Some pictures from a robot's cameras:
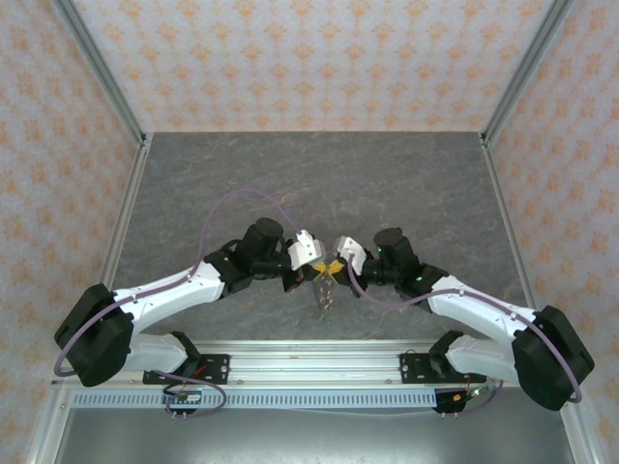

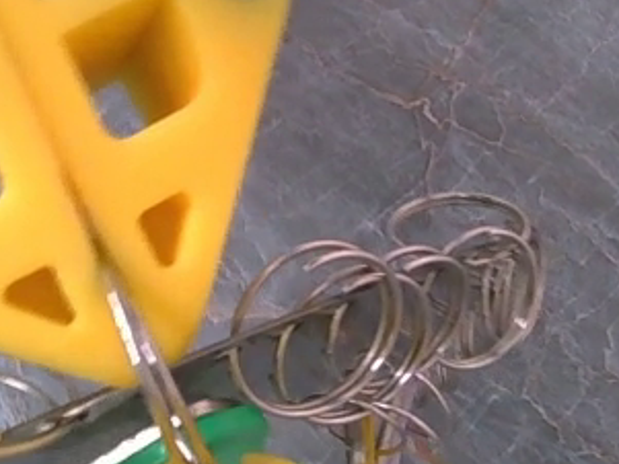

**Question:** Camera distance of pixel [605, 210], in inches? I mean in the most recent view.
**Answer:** 10.2 inches

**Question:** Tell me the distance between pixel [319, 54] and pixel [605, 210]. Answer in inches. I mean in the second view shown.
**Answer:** 4.4 inches

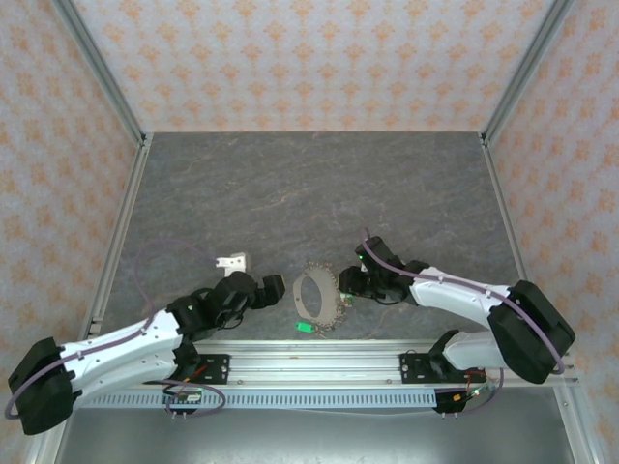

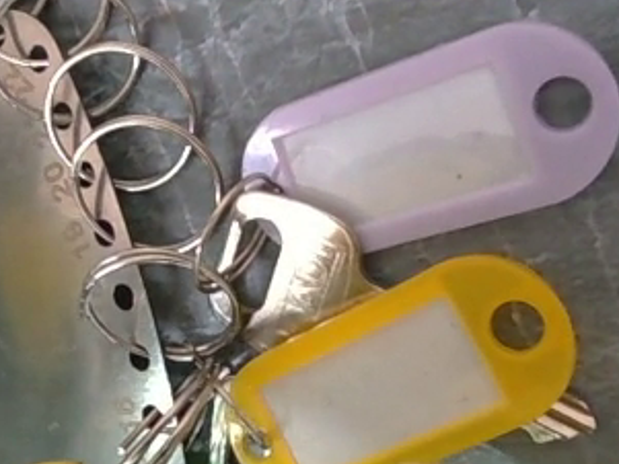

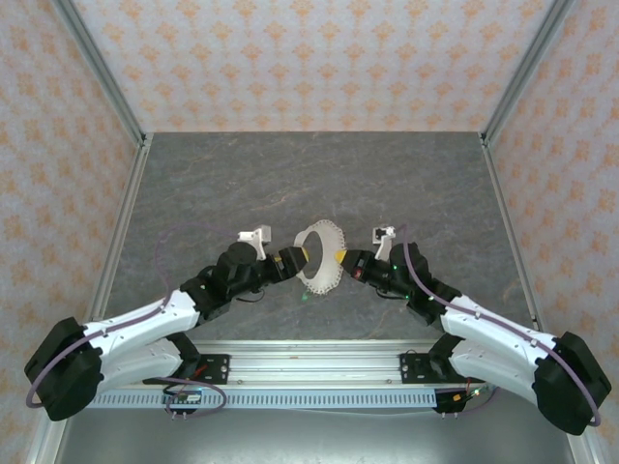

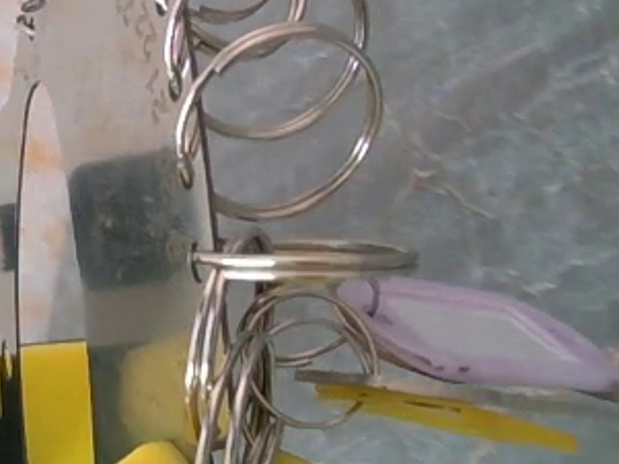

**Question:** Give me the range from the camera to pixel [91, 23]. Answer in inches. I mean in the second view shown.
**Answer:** 2.5 inches

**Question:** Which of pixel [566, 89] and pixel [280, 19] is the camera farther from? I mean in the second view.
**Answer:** pixel [566, 89]

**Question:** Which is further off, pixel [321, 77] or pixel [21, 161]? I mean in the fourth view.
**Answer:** pixel [21, 161]

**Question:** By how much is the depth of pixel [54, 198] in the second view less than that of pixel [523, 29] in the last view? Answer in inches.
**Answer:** 8.5 inches

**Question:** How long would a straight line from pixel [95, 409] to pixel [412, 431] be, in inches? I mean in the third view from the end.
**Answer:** 2.1 inches

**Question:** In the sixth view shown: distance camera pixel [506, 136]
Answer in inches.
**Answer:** 11.0 inches

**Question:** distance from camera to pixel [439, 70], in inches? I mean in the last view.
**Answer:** 12.3 inches

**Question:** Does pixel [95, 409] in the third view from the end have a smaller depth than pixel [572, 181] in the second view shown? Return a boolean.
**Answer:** true

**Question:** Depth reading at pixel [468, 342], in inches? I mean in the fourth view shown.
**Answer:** 4.0 inches

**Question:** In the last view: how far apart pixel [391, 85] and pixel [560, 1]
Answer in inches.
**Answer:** 3.3 inches

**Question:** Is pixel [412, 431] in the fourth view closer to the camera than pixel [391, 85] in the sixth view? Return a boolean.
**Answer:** true

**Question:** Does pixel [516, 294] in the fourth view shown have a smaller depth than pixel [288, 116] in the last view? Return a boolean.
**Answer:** true

